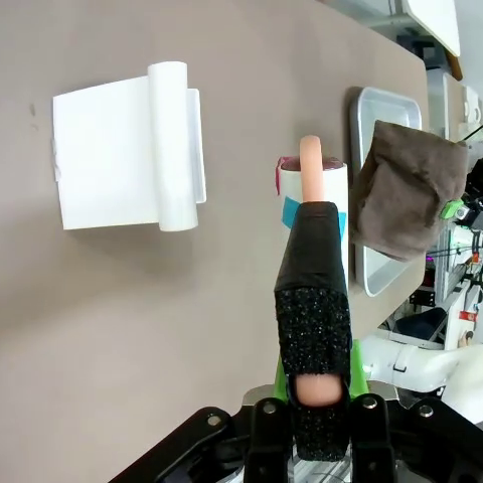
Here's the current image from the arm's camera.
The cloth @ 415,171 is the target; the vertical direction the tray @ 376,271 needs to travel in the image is up.
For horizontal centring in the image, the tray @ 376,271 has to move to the left.
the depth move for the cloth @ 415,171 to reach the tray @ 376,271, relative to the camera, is farther
